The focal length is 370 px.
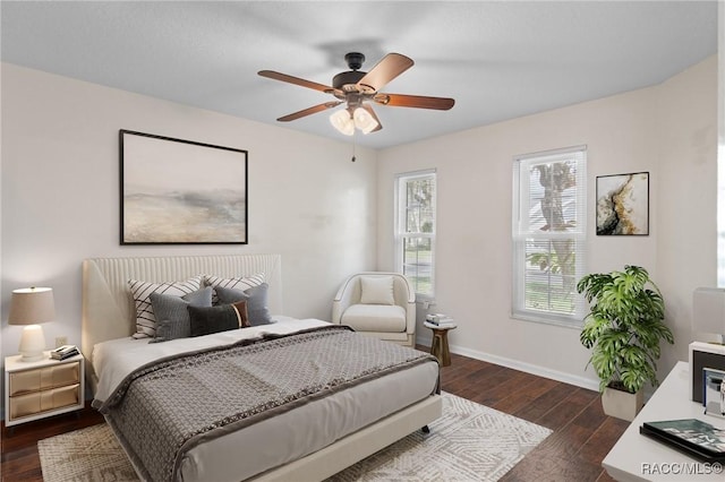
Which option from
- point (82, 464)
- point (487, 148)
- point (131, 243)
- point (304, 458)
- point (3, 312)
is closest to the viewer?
point (304, 458)

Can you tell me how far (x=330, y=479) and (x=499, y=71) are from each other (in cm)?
308

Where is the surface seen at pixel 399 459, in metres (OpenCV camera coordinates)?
(0.24, 1.41, 2.39)

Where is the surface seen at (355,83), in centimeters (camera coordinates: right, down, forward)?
(-5, -103, 241)

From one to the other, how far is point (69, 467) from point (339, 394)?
1.74m

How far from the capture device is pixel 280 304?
14.0 ft

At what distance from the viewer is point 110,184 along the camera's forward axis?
3.29 metres

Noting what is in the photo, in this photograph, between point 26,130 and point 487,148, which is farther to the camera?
point 487,148

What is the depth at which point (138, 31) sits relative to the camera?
2.35m

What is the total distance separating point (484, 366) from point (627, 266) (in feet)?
5.78

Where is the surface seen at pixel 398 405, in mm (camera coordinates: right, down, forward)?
(230, 1063, 2391)

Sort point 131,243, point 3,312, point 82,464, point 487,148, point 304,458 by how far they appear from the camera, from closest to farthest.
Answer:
point 304,458, point 82,464, point 3,312, point 131,243, point 487,148

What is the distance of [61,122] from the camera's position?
9.95ft

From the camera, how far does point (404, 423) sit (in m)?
2.42

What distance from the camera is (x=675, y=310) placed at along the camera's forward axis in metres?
2.98

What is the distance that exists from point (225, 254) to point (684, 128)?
426 centimetres

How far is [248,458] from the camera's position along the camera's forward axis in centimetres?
171

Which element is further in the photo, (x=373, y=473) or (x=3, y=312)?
(x=3, y=312)

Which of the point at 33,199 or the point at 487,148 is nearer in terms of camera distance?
the point at 33,199

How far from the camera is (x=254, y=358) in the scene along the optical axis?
2543mm

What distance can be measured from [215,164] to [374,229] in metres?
2.46

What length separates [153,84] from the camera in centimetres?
318

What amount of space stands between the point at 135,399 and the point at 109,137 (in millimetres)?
2385
